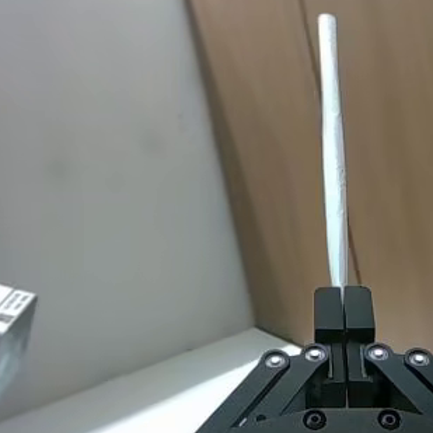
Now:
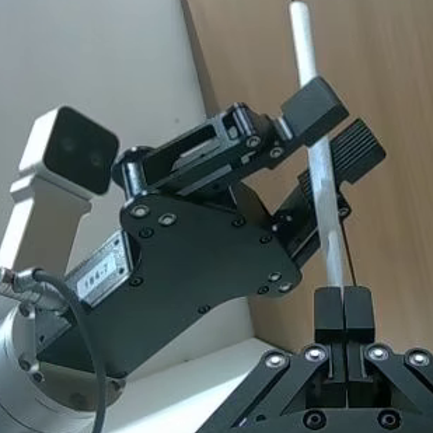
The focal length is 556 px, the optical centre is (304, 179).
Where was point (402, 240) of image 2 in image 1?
[409, 236]
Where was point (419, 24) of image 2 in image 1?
[431, 29]
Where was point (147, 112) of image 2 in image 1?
[151, 106]
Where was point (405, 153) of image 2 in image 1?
[414, 153]
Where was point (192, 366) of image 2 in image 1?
[195, 357]
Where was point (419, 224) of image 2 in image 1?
[426, 222]
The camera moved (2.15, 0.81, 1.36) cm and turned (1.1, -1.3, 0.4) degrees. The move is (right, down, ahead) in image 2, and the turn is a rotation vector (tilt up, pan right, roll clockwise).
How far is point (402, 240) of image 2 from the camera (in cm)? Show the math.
Match in image 1: (409, 236)
Lens distortion: small
Corrected for the turn = (409, 236) rotated by (-1.1, 1.3, -0.4) degrees = (423, 246)
Parallax in x = 423 - 402 = 21 px
Pixels from centre = 423 - 304 = 119 px
Depth = (focal length * move right - pixels from centre * move ahead) / parallax = (556 * 2.15 - 119 * 1.36) / 21 = (1195.4 - 161.84) / 21 = 1033.56 / 21 = 49.2 cm
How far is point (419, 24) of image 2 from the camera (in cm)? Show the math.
Match in image 1: (431, 29)
Lens distortion: small
Corrected for the turn = (431, 29) rotated by (-1.1, 1.3, -0.4) degrees = (443, 39)
Parallax in x = 443 - 419 = 24 px
Pixels from centre = 443 - 304 = 139 px
Depth = (focal length * move right - pixels from centre * move ahead) / parallax = (556 * 2.15 - 139 * 1.36) / 24 = (1195.4 - 189.04) / 24 = 1006.36 / 24 = 41.9 cm
